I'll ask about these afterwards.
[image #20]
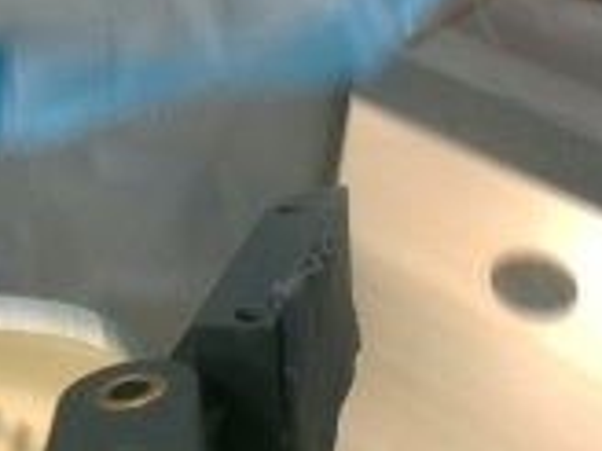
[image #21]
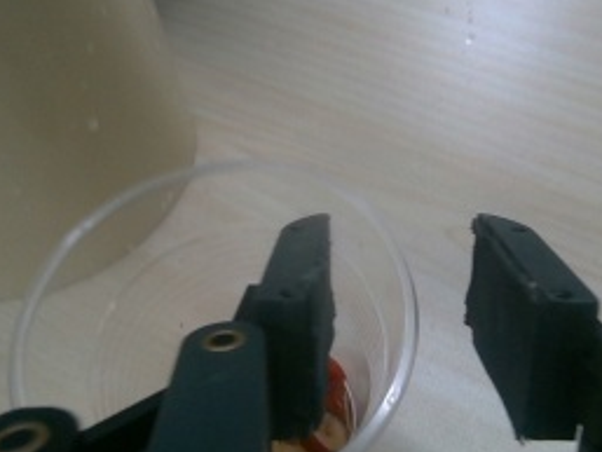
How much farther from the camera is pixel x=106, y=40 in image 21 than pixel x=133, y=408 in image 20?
7.8 centimetres
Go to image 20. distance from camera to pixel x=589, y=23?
195.7 centimetres
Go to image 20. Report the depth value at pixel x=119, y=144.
25.8 centimetres
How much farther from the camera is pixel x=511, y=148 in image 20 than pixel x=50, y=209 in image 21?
138.9 centimetres
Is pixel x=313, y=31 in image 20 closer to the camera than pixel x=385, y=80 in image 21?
yes
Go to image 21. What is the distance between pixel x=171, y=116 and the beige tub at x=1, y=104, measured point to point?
7.3 centimetres
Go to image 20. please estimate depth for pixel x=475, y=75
175.9 centimetres
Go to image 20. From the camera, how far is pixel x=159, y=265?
30.0 centimetres
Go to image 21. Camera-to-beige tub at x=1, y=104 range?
13.3 centimetres
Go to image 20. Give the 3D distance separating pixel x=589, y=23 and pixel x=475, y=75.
44.2 centimetres
